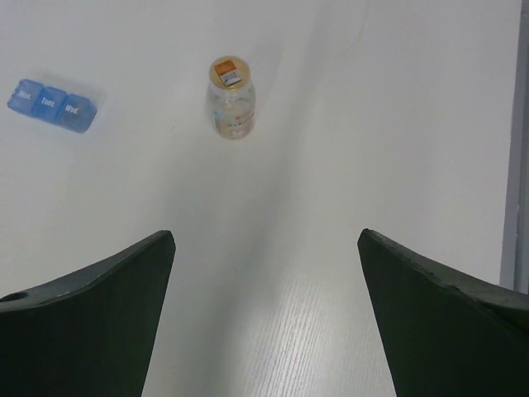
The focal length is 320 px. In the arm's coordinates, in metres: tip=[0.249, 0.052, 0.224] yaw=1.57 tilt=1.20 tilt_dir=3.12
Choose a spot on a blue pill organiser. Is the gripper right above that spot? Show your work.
Blue pill organiser: pixel (72, 112)
Going straight down, the gripper lands at: (257, 276)
Gap right in the picture ≈ -0.210 m
Gap up in the picture ≈ 0.176 m
Picture right, in the arm's axes = (cos(yaw), sin(yaw)) = (cos(1.57), sin(1.57)) = (0.001, 1.000)
Picture up, in the arm's axes = (-sin(yaw), cos(yaw)) = (-1.000, 0.001)
Move = gap right × picture right + gap up × picture up = -0.210 × (0.001, 1.000) + 0.176 × (-1.000, 0.001) = (-0.176, -0.210) m
New position = tip + move = (0.249, 0.052) + (-0.176, -0.210) = (0.073, -0.158) m
Distance to move = √((-0.176)² + (-0.210)²) = 0.274 m
Lined up (within 0.02 m)? 0.274 ≥ 0.02, so no
